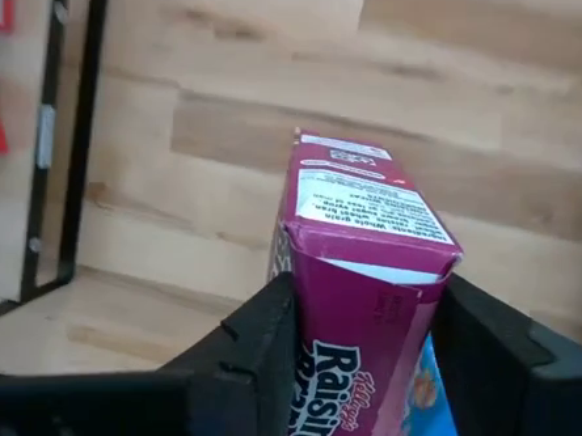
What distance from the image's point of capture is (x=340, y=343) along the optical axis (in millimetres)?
94

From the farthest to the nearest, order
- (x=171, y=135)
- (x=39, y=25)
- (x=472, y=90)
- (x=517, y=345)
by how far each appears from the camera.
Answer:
(x=171, y=135)
(x=472, y=90)
(x=39, y=25)
(x=517, y=345)

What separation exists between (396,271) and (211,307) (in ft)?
0.747

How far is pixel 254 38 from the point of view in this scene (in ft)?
0.870

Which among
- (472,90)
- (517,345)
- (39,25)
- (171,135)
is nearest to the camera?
(517,345)

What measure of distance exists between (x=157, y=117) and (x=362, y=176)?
0.630ft

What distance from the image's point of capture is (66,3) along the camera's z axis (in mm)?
239

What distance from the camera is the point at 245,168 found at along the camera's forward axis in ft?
0.916

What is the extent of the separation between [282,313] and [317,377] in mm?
27

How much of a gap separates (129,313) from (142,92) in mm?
150

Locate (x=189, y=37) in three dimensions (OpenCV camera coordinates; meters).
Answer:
(-0.063, -0.113, 0.270)

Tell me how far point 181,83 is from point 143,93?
2.6 centimetres

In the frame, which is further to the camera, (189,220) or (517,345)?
(189,220)

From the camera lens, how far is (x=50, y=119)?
24.8cm

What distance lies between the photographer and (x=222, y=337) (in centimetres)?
7.1

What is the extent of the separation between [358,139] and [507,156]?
0.314ft

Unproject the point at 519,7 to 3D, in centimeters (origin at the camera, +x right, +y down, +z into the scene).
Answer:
(13.8, -12.8, 24.4)

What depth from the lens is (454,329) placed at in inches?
3.24

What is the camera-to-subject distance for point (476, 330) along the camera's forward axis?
7.2 centimetres

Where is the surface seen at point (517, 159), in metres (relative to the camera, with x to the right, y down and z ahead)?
(0.144, -0.038, 0.258)

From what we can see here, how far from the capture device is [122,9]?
0.891 feet

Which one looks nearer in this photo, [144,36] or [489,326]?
[489,326]

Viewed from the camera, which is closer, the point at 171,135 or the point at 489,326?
the point at 489,326
